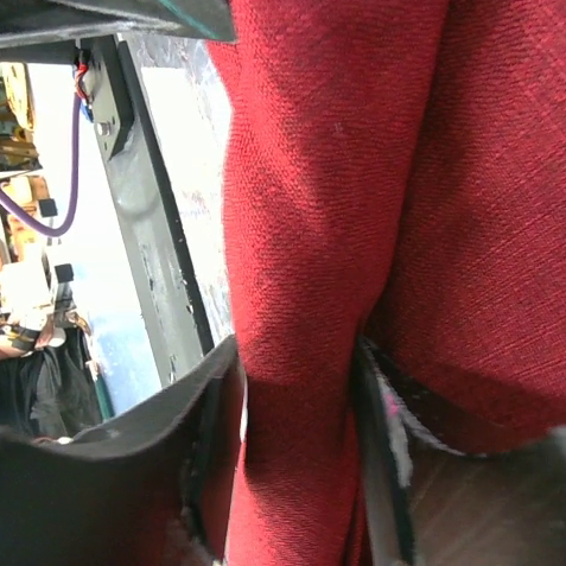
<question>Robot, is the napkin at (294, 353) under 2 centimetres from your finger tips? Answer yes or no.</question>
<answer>no</answer>
